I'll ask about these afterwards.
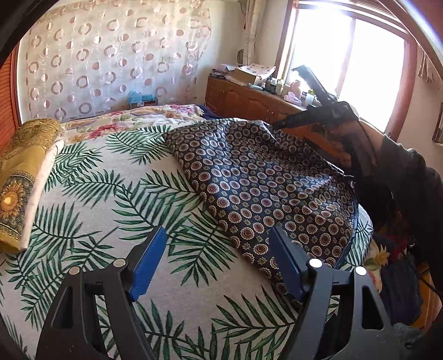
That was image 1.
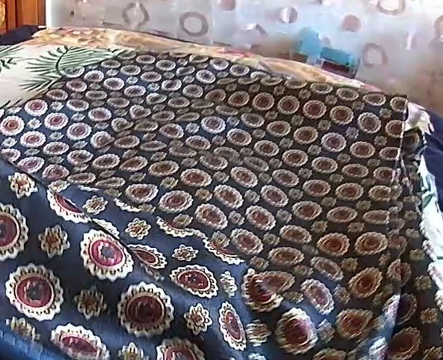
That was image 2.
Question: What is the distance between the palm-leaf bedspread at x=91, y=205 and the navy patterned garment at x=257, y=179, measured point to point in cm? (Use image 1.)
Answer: 23.6

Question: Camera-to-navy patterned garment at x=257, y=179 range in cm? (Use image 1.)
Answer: 25.3

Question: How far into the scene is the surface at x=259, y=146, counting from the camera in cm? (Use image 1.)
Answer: 33.3

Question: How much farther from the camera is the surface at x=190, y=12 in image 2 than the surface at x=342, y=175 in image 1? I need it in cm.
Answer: 173.2

